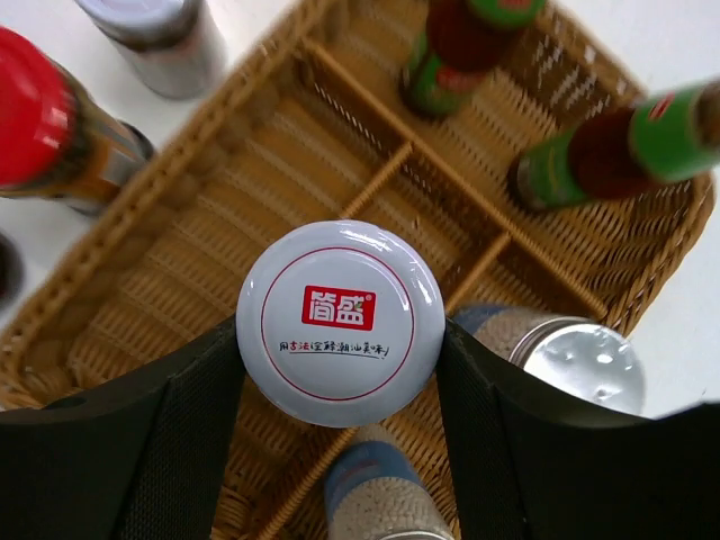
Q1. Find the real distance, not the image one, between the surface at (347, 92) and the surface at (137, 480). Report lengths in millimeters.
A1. 251 mm

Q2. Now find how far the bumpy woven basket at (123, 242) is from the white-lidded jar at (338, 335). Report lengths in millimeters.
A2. 192 mm

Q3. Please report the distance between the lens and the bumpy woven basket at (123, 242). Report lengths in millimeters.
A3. 260 mm

